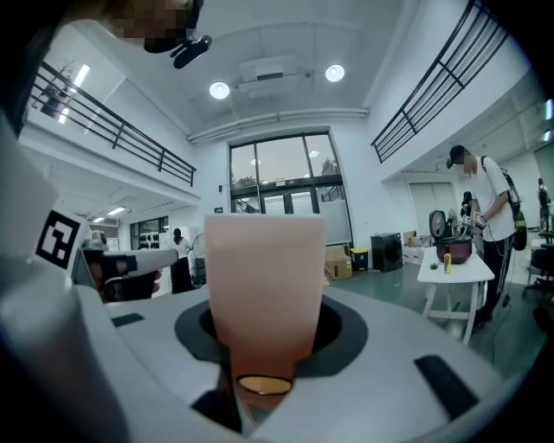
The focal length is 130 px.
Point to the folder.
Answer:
(264,278)

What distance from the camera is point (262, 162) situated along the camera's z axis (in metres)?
3.807

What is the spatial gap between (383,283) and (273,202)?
311.5 cm

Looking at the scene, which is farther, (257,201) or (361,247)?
(257,201)

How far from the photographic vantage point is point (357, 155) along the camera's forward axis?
10.336ft

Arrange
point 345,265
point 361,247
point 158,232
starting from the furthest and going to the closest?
point 158,232, point 361,247, point 345,265

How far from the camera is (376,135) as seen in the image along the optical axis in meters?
2.803

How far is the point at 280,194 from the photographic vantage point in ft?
11.774

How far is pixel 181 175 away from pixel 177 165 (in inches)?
11.36

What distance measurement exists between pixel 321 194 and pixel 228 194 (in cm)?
262.6

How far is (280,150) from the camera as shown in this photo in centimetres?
378.9

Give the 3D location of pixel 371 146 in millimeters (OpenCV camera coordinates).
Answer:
(2852, -2147, 3104)

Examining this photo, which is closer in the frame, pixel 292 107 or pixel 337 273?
pixel 337 273

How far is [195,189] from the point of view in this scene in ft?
11.640

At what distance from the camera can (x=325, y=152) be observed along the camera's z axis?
11.780 ft

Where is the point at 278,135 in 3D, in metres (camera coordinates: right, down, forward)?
(0.061, -2.635, 3.741)

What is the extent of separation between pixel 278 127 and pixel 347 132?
2106 millimetres

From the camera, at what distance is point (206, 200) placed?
3517 mm
